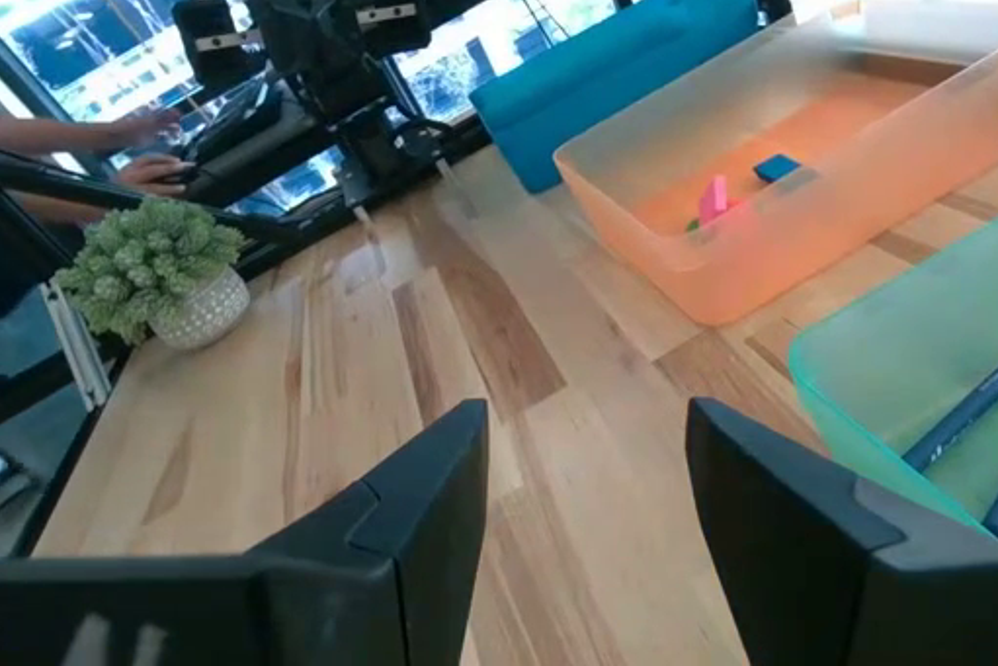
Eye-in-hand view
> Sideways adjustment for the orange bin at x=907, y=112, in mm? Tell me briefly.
168 mm right, roughly.
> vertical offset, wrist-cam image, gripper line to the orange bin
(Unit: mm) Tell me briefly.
Target offset 41 mm up.
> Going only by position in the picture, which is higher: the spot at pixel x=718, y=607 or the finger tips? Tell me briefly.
The finger tips are higher in the picture.
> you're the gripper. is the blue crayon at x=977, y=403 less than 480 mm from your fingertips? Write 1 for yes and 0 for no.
1
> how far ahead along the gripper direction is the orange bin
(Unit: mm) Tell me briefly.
Still 222 mm.
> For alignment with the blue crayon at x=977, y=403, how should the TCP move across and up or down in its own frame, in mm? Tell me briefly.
You'd move 158 mm right and 60 mm down.
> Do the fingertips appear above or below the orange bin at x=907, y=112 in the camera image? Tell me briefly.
In the camera image, the fingertips are below the orange bin at x=907, y=112.
